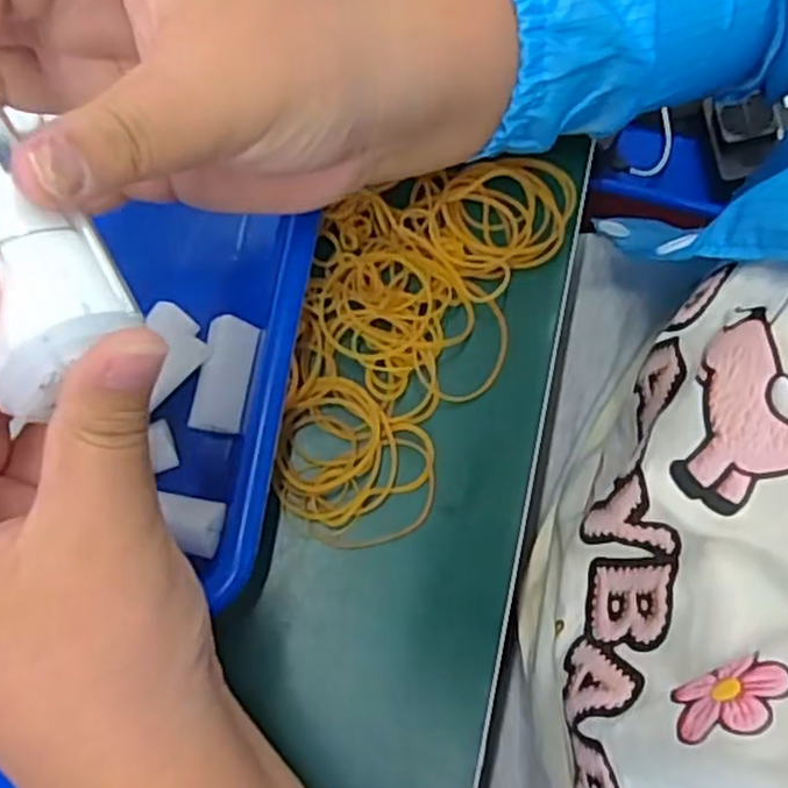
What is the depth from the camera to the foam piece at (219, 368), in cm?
32.1
